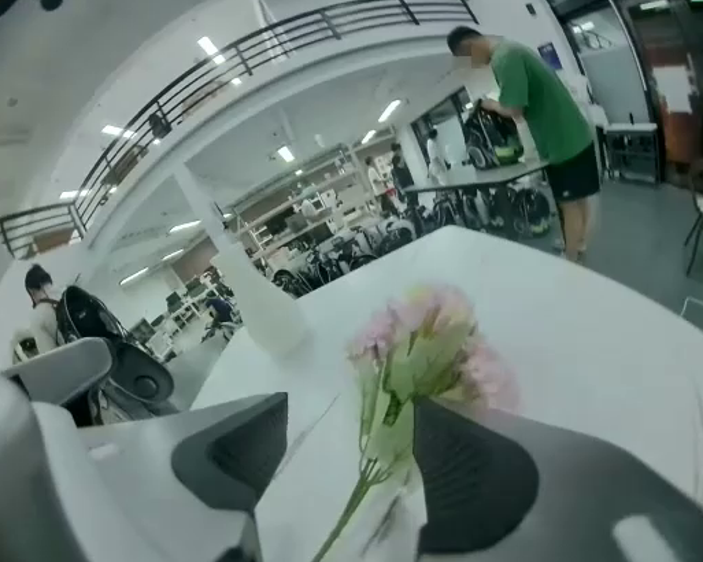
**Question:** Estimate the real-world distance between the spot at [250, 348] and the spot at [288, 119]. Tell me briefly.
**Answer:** The spot at [250, 348] and the spot at [288, 119] sit about 145.7 inches from each other.

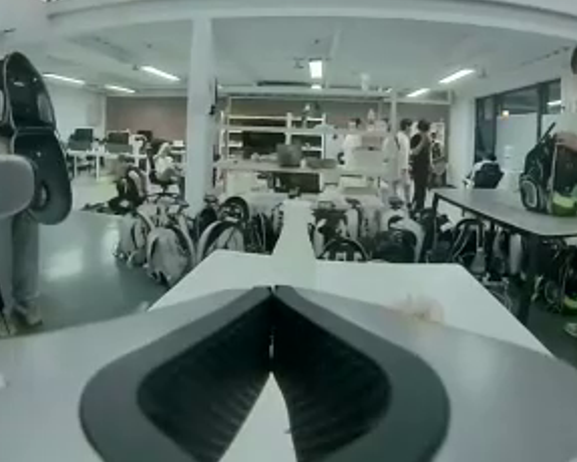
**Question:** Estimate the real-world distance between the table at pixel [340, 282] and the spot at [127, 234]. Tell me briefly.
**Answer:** The table at pixel [340, 282] and the spot at [127, 234] sit about 82.6 inches from each other.

